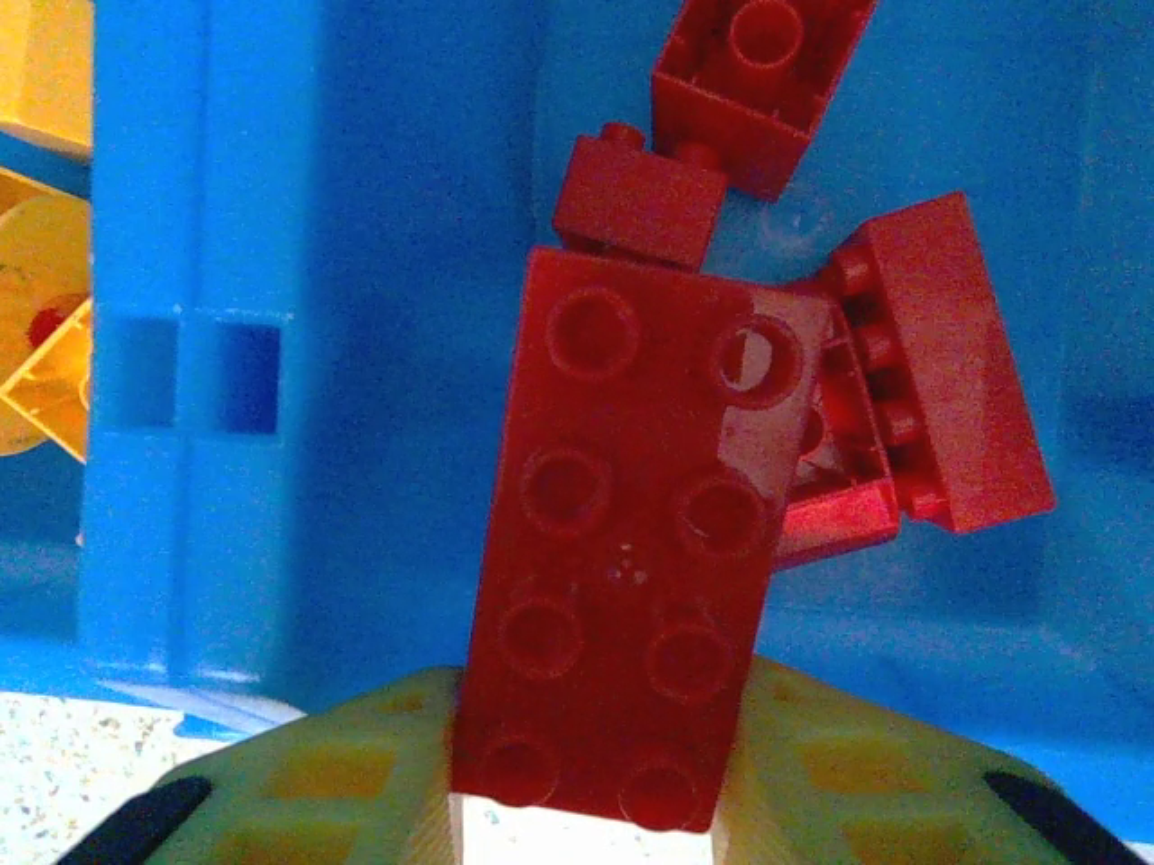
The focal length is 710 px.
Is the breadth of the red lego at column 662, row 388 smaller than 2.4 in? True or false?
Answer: True.
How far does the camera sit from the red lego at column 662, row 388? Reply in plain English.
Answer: The distance between the lens and the red lego at column 662, row 388 is 6.8 cm.
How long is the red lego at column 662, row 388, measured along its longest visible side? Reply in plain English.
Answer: The length of the red lego at column 662, row 388 is about 5.7 cm.
